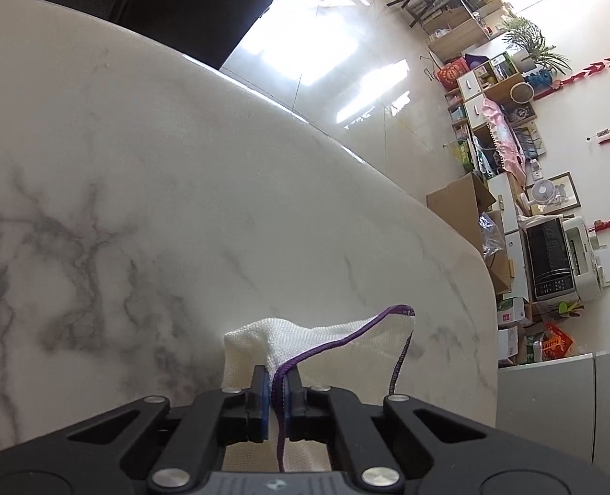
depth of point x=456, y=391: 0.33 m
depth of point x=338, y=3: 2.34 m
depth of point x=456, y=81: 2.92 m
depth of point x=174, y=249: 0.19 m
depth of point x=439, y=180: 2.22 m
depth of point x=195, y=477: 0.05 m
